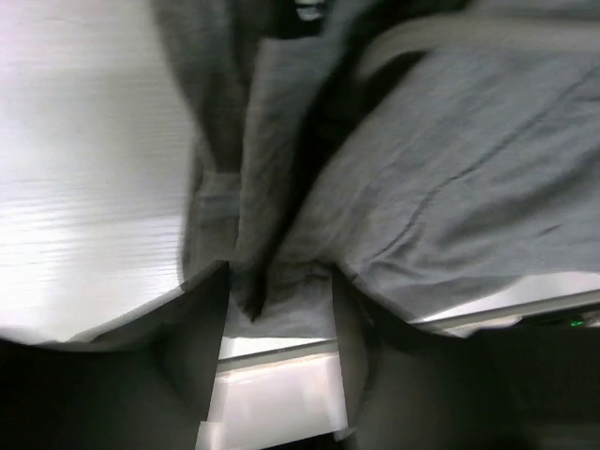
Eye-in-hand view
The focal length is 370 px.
Question: Estimate the distance between the camera and the shorts near (450, 187).
Answer: 16 cm

Question: Looking at this photo, what's the depth of point (182, 352)?
Answer: 9 cm

Question: How far is point (588, 194) from the shorts near (450, 187)?
Answer: 7 cm

Question: how about point (52, 224), is it farther than 7 cm from the camera
Return a boolean.
Answer: true

Question: I'd like the distance from the camera to point (345, 363).
Answer: 11 cm

Question: which one closer to camera, point (240, 145) or point (588, 194)?
Answer: point (240, 145)

